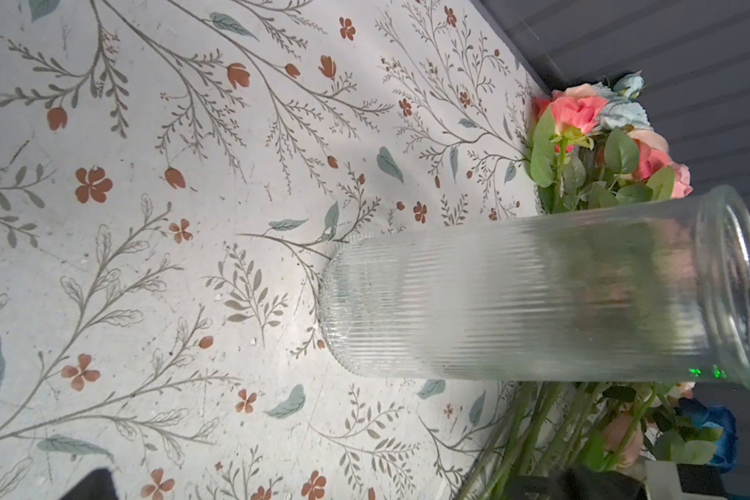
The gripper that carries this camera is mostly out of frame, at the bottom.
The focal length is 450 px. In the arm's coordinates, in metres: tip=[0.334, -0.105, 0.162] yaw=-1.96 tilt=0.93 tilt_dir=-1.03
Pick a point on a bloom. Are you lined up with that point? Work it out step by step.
Bloom: pixel (77, 373)
Going straight down, the gripper lands at: (128, 417)
Gap right in the image ~ -0.023 m
Gap up in the image ~ 0.020 m
Image right, in the arm's axes = (cos(yaw), sin(yaw)) = (cos(-1.96), sin(-1.96)) = (-0.379, -0.925)
Image up, in the arm's axes = (-sin(yaw), cos(yaw)) = (0.925, -0.379)
Move = gap right * image right + gap up * image up = -0.023 * (-0.379, -0.925) + 0.020 * (0.925, -0.379) = (0.027, 0.014) m
Goal = tip + move = (0.334, -0.105) + (0.027, 0.014) = (0.361, -0.091) m
Distance to move = sqrt(0.027**2 + 0.014**2) = 0.030 m
Lined up (within 0.02 m)? 0.030 >= 0.02, so no
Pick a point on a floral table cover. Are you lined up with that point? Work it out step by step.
Floral table cover: pixel (77, 77)
Going straight down, the gripper lands at: (128, 417)
Gap right in the image ~ -0.038 m
Gap up in the image ~ 0.146 m
Image right, in the arm's axes = (cos(yaw), sin(yaw)) = (cos(-1.96), sin(-1.96)) = (-0.379, -0.925)
Image up, in the arm's axes = (-sin(yaw), cos(yaw)) = (0.925, -0.379)
Move = gap right * image right + gap up * image up = -0.038 * (-0.379, -0.925) + 0.146 * (0.925, -0.379) = (0.149, -0.020) m
Goal = tip + move = (0.334, -0.105) + (0.149, -0.020) = (0.483, -0.125) m
Distance to move = sqrt(0.149**2 + (-0.020)**2) = 0.150 m
Lined up (within 0.02 m)? 0.150 >= 0.02, so no
